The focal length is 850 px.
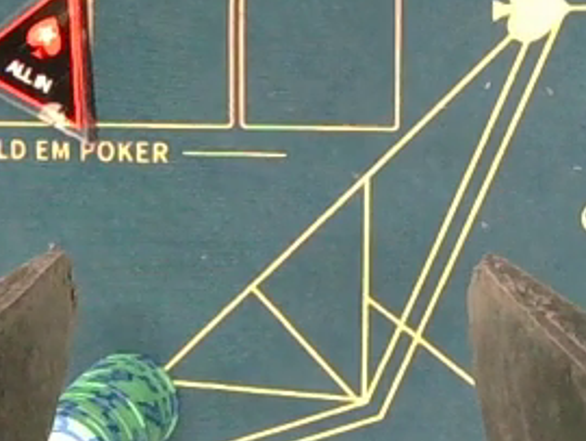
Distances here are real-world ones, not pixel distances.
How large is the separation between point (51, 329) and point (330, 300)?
196 mm

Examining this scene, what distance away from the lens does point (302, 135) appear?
1.049 feet

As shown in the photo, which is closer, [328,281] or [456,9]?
[456,9]

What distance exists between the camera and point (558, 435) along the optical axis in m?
0.105

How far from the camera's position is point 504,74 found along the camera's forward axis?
0.300 metres

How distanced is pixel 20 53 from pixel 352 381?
0.183 m

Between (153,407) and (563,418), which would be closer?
(563,418)

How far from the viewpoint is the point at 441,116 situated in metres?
0.307

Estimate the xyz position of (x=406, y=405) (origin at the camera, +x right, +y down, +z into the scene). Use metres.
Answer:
(0.042, 0.068, 0.324)

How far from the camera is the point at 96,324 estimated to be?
13.72 inches

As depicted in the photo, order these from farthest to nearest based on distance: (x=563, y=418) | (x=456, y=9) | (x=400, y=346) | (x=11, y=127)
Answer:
1. (x=11, y=127)
2. (x=400, y=346)
3. (x=456, y=9)
4. (x=563, y=418)

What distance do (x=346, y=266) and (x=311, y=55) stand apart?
80mm

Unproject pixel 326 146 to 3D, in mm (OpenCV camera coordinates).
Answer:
(12, -28, 318)

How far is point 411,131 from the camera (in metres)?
0.310

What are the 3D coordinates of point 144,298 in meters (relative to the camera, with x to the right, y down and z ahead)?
(-0.060, 0.031, 0.342)

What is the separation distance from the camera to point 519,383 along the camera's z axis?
4.75 inches

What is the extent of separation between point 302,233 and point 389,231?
33 mm

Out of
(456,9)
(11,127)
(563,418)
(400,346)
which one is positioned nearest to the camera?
(563,418)

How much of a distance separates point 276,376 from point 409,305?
0.059 m

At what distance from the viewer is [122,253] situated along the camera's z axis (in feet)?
1.122

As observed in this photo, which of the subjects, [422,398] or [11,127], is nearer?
[422,398]

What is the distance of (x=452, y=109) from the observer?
306 mm
